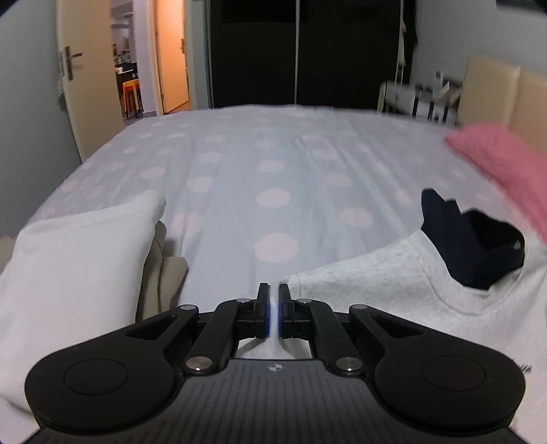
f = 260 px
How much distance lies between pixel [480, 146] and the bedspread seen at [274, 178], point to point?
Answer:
856mm
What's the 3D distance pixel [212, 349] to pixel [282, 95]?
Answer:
2175mm
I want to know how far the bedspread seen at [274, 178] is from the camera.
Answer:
620mm
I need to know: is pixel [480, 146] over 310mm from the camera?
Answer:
Yes
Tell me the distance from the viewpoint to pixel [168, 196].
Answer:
553mm
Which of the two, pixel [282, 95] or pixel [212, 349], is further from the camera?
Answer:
Pixel [282, 95]
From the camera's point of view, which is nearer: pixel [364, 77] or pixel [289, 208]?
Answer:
Pixel [289, 208]
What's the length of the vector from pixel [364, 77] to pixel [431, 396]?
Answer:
2352mm
